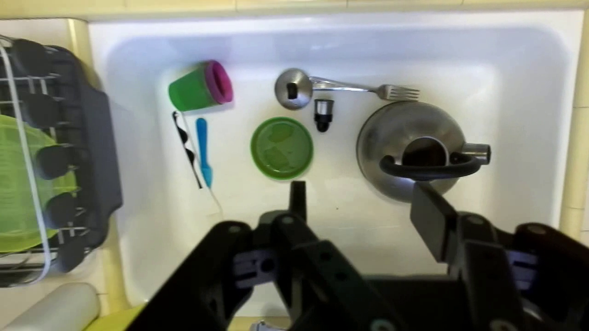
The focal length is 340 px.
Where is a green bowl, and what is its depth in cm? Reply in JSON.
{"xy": [281, 148], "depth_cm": 64.3}
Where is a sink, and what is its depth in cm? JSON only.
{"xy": [340, 238], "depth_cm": 70.2}
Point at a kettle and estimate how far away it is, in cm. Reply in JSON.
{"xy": [382, 142], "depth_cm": 58.2}
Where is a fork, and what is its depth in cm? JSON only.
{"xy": [355, 87], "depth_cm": 63.7}
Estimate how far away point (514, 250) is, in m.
0.115
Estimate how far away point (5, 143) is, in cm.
45.0
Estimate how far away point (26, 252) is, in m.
0.474
